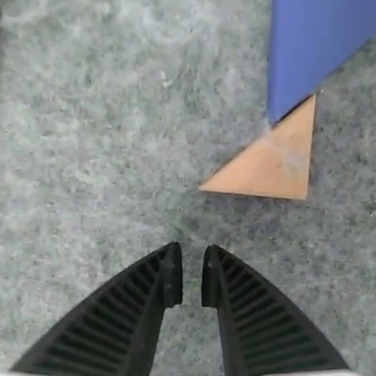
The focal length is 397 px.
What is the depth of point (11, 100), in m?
0.126
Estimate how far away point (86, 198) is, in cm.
13.1
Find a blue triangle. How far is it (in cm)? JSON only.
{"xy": [317, 34], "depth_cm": 12.7}
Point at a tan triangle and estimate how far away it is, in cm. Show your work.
Pixel: (273, 162)
Edges: (256, 140), (303, 200)
Span in pixels = √((303 - 256)² + (200 - 140)²) = 76 px
True span ≈ 2.5 cm
Distance from the camera = focal length · true span / span in pixels = 397 · 2.5 / 76 = 13.1 cm
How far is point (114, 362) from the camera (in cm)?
8.3
